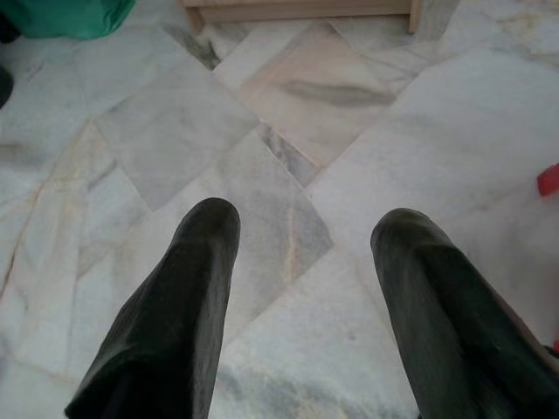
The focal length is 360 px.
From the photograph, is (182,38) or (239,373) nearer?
(239,373)

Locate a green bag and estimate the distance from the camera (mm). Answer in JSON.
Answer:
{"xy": [62, 13], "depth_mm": 989}

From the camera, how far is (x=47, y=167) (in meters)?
0.893

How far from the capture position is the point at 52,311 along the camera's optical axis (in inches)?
29.04

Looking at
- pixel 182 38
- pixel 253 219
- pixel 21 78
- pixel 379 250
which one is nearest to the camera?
pixel 379 250

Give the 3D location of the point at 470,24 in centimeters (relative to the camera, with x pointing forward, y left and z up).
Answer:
(75.3, -40.8, 39.8)

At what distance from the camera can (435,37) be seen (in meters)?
0.764

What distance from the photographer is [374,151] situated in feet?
2.248

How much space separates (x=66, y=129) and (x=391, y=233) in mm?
1051

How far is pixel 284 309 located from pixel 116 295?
0.357 meters

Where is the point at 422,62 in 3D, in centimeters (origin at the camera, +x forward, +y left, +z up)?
(74.6, -30.0, 31.3)

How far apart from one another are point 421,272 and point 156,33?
3.671 feet

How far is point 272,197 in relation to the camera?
2.293 ft

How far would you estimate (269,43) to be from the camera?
0.871 meters

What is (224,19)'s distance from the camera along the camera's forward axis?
2.971 ft

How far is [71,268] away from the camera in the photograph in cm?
76.5

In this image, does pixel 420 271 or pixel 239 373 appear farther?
pixel 239 373

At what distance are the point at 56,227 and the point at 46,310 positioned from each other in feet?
0.625
